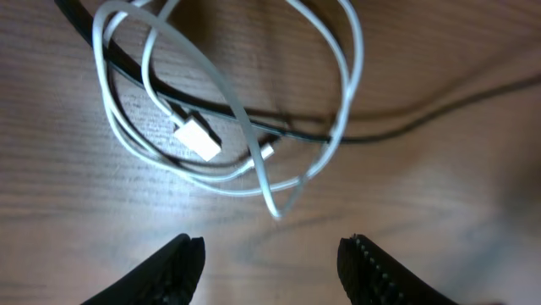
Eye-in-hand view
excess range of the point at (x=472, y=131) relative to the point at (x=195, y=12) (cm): 8.1
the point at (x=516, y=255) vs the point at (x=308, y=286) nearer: point at (x=308, y=286)
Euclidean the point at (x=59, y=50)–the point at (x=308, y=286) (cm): 26.5
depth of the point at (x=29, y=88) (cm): 12.2
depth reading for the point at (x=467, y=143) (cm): 20.8
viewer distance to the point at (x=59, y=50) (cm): 11.7
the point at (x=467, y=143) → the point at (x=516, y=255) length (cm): 25.0
